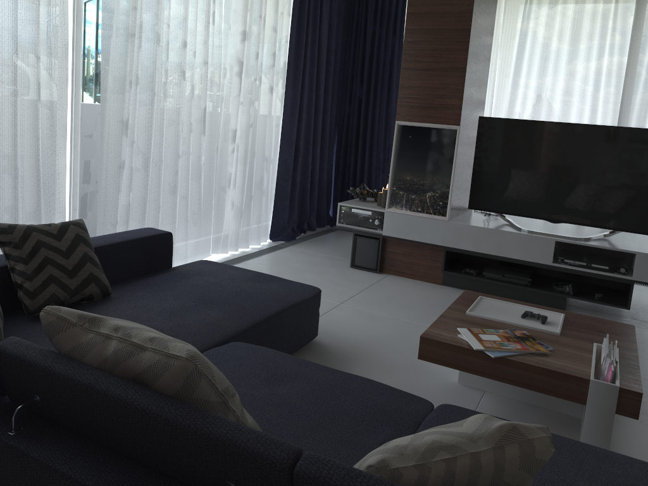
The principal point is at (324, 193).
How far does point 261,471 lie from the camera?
0.99 metres

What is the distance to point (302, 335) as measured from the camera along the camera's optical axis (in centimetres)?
280

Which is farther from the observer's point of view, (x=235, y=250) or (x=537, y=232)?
(x=235, y=250)

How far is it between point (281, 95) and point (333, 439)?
3.82 metres

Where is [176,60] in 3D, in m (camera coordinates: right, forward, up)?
(-1.00, 3.78, 0.90)

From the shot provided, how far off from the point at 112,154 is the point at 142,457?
2.56 m

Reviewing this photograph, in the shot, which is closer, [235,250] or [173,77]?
[173,77]

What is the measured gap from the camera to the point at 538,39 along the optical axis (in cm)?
521

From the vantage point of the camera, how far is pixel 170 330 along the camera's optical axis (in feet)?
7.07

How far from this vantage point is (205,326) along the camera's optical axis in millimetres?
2249

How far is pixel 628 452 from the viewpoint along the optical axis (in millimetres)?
2173

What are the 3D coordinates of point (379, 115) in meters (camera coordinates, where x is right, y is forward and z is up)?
(0.58, 5.86, 0.81)

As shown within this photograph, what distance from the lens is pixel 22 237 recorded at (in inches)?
88.3

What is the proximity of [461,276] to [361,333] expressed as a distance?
4.28 ft

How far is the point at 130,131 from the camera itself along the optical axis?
3.51 meters

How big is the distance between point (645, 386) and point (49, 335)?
9.04 ft

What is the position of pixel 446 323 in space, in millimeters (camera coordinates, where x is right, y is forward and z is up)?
(537, 2451, -573)

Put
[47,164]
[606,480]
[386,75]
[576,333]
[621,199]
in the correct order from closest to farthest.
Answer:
1. [606,480]
2. [576,333]
3. [47,164]
4. [621,199]
5. [386,75]

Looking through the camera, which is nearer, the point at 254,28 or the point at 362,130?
the point at 254,28

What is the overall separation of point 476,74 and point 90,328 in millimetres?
3704

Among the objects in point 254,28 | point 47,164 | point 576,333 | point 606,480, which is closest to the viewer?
point 606,480

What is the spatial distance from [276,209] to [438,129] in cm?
179

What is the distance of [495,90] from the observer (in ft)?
17.7
